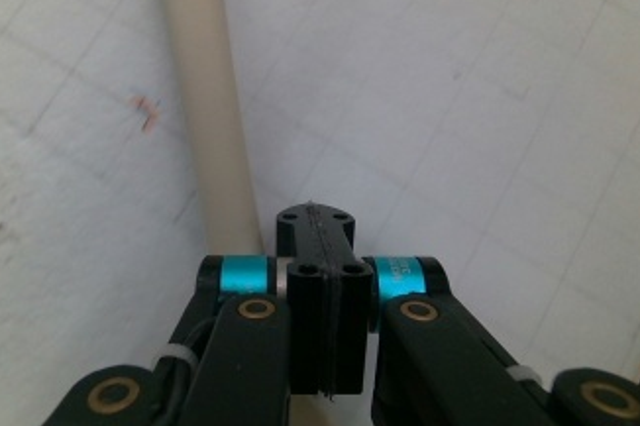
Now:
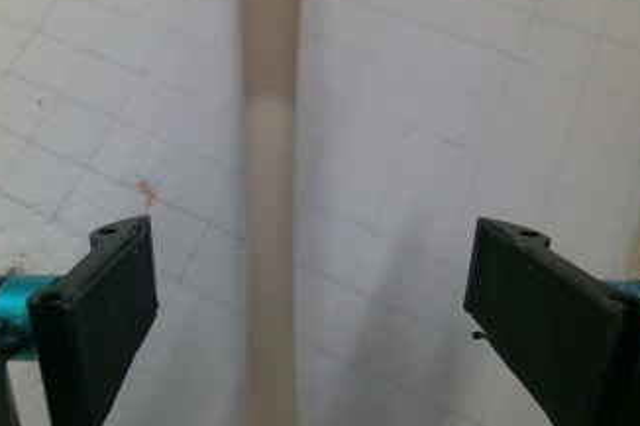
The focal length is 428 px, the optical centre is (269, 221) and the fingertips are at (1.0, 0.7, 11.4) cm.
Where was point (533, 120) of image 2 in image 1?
[611, 78]
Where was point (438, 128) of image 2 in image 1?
[499, 73]
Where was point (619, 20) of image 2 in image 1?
out of view
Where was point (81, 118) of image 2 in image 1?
[69, 11]
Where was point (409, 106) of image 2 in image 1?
[468, 43]
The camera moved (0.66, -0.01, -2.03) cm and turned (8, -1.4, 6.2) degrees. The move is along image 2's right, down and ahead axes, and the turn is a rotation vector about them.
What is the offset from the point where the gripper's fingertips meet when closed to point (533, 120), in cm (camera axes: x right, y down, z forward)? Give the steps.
Same point in image 1: (611, 78)
Lens distortion: small
Corrected for the turn = (611, 78) rotated by (-8, 1.4, -6.2) degrees = (600, 104)
Disparity in x = 600 - 533 = 67 px
Pixels from centre = 600 - 269 = 331 px
Depth = (focal length * move right - pixels from centre * move ahead) / disparity = (428 * 0.66 - 331 * (-2.03)) / 67 = (282.48 - (-671.93)) / 67 = 954.41 / 67 = 14.2 cm
Right of the camera = (x - centre x) * depth / focal length = (533 - 269) * 14.2 / 428 = 8.8 cm
Down from the camera = (y - centre y) * depth / focal length = (120 - 221) * 14.2 / 428 = -3.4 cm
From the fingertips = (right, down, depth) - fingertips = (8.8, -3.4, 14.2) - (1.0, 0.7, 11.4) = (7.8, -4.1, 2.8) cm
Would closing now pinch that exact spot? no
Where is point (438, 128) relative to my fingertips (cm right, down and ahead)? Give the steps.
Same point in image 1: (499, 73)
Lens distortion: small
Corrected for the turn = (499, 73) rotated by (-8, 1.4, -6.2) degrees = (489, 112)
Disparity in x = 489 - 438 = 51 px
Pixels from centre = 489 - 269 = 220 px
Depth = (focal length * move right - pixels from centre * move ahead) / disparity = (428 * 0.66 - 220 * (-2.03)) / 51 = (282.48 - (-446.6)) / 51 = 729.08 / 51 = 14.3 cm
Right of the camera = (x - centre x) * depth / focal length = (438 - 269) * 14.3 / 428 = 5.6 cm
Down from the camera = (y - centre y) * depth / focal length = (128 - 221) * 14.3 / 428 = -3.1 cm
From the fingertips = (right, down, depth) - fingertips = (5.6, -3.1, 14.3) - (1.0, 0.7, 11.4) = (4.6, -3.8, 2.9) cm
Would closing now pinch that exact spot? no
